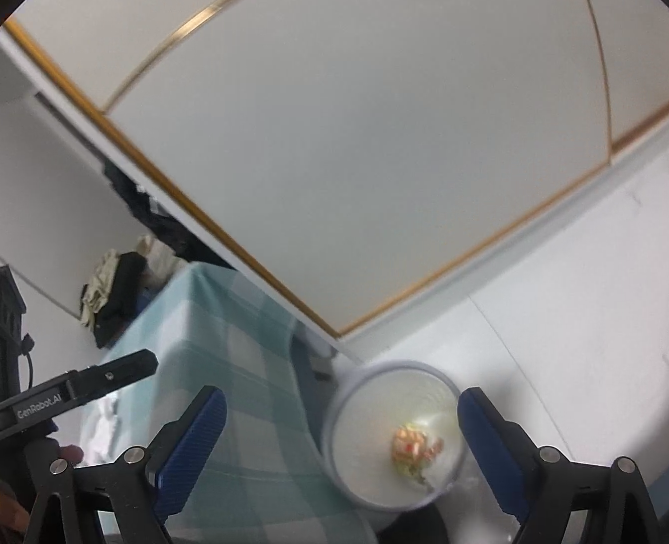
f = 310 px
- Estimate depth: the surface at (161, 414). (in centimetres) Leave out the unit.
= 27.7
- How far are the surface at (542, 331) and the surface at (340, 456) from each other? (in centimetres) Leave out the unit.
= 44.2
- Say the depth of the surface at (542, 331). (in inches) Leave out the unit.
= 19.4
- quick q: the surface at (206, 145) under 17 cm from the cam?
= No
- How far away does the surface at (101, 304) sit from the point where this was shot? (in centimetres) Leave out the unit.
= 114.2
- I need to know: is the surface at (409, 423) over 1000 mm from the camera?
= No
